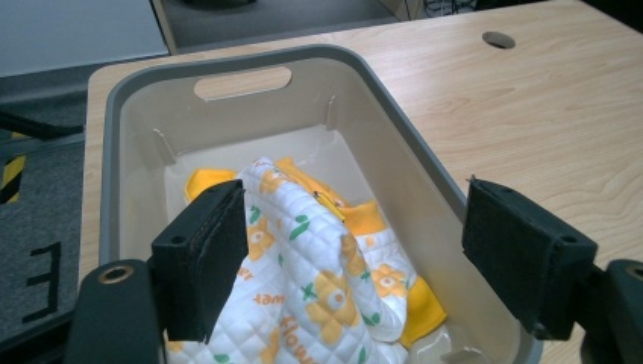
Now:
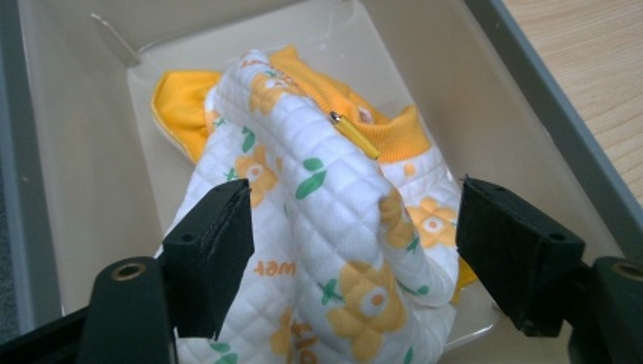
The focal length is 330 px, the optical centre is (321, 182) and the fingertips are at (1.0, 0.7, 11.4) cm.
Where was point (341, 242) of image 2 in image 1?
[317, 260]
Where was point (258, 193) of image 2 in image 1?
[258, 251]
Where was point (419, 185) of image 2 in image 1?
[378, 254]
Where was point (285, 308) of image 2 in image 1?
[274, 328]
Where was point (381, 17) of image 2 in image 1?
[353, 142]
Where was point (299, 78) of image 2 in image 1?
[294, 176]
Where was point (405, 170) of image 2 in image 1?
[367, 241]
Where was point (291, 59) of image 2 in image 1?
[289, 165]
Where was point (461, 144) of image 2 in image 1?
[410, 230]
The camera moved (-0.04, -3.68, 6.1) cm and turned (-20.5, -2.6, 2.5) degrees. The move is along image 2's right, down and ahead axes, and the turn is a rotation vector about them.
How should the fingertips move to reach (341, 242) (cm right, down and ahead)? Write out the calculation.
Same point in image 1: (317, 260)
Lens distortion: small
Without the rotation = (317, 260) rotated by (20.5, 2.6, -2.5) degrees = (333, 140)
Disparity in y = 140 - 242 = -102 px
Pixels from centre = 140 - 182 = -42 px
Depth = (focal length * move down - pixels from centre * move ahead) / disparity = (330 * (-3.68) - (-42) * 6.1) / (-102) = (-1214.4 - (-256.2)) / (-102) = -958.2 / (-102) = 9.4 cm
Right of the camera = (x - centre x) * depth / focal length = (341 - 321) * 9.4 / 330 = 0.6 cm
Down from the camera = (y - centre y) * depth / focal length = (242 - 182) * 9.4 / 330 = 1.7 cm
Offset = (right, down, depth) - fingertips = (0.6, 1.7, 9.4) - (1.0, 0.7, 11.4) = (-0.4, 1.0, -2.0) cm
Would closing now pinch that exact spot? yes
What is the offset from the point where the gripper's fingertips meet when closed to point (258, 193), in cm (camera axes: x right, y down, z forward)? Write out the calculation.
Same point in image 1: (258, 251)
Lens distortion: small
Without the rotation = (258, 251) rotated by (20.5, 2.6, -2.5) degrees = (275, 134)
Disparity in y = 134 - 193 = -59 px
Pixels from centre = 134 - 182 = -48 px
Depth = (focal length * move down - pixels from centre * move ahead) / disparity = (330 * (-3.68) - (-48) * 6.1) / (-59) = (-1214.4 - (-292.8)) / (-59) = -921.6 / (-59) = 15.6 cm
Right of the camera = (x - centre x) * depth / focal length = (258 - 321) * 15.6 / 330 = -3.0 cm
Down from the camera = (y - centre y) * depth / focal length = (193 - 182) * 15.6 / 330 = 0.5 cm
Offset = (right, down, depth) - fingertips = (-3.0, 0.5, 15.6) - (1.0, 0.7, 11.4) = (-4.0, -0.2, 4.2) cm
Would closing now pinch that exact spot? no
